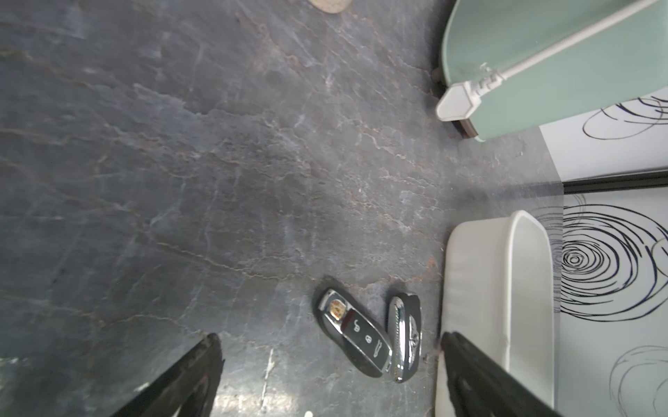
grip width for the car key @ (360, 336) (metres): 0.027
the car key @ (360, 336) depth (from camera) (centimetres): 15.7
